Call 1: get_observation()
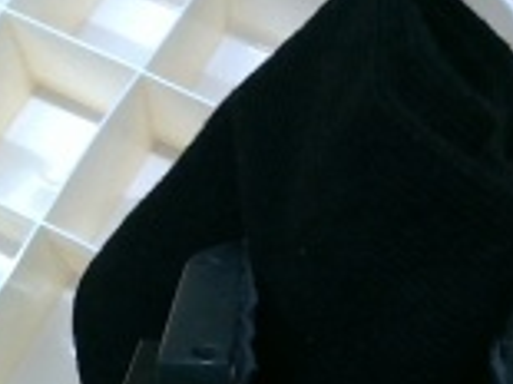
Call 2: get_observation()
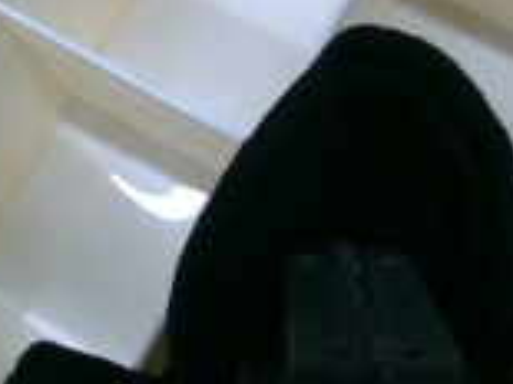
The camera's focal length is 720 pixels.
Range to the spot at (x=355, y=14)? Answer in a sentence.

It's about 14.4cm away.

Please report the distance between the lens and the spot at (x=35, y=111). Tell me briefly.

About 16.5cm.

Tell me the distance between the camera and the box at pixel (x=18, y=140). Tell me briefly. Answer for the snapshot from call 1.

Around 29.7cm.

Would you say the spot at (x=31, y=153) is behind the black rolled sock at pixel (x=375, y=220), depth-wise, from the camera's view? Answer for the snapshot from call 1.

Yep

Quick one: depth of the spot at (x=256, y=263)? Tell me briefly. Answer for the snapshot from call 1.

Close to 9.1cm.

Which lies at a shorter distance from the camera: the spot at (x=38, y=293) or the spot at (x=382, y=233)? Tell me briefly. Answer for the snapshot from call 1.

The spot at (x=382, y=233), I think.

